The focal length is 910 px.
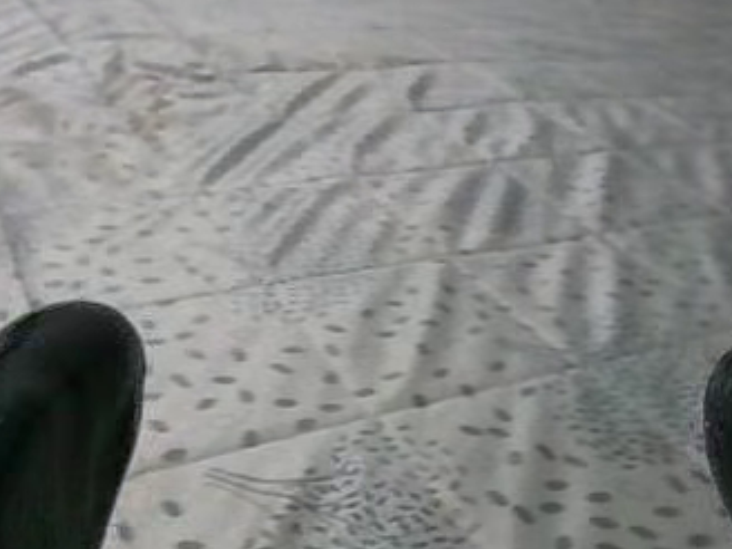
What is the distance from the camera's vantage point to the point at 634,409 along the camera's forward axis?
0.356 m

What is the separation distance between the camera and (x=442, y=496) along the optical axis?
11.92 inches

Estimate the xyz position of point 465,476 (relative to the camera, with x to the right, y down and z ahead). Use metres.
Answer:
(0.034, 0.070, 0.312)

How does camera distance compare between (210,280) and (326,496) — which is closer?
(326,496)

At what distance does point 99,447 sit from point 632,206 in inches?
19.06

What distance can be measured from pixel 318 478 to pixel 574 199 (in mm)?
292

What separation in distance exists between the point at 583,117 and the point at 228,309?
376 mm

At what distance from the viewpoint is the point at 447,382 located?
36.0cm

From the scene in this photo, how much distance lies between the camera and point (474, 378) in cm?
36.4

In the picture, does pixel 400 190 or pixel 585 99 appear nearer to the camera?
pixel 400 190

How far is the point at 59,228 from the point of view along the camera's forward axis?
0.441 meters

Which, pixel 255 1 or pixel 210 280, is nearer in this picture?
pixel 210 280

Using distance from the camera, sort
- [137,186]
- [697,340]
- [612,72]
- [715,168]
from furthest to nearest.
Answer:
[612,72] > [715,168] > [137,186] > [697,340]

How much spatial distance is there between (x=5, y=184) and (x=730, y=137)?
1.628 feet

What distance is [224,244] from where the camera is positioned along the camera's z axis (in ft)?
1.452

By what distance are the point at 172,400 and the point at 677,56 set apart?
67.7 cm

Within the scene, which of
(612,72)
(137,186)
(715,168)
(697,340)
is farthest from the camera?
(612,72)

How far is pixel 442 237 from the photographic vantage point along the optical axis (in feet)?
1.550

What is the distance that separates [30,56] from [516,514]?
0.522 meters

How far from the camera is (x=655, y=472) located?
1.062 ft

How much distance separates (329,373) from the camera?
1.172 feet

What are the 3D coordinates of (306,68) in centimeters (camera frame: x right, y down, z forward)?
(-4.6, -15.7, 70.2)

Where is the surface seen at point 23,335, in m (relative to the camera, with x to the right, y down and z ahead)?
(-0.034, 0.006, 0.089)
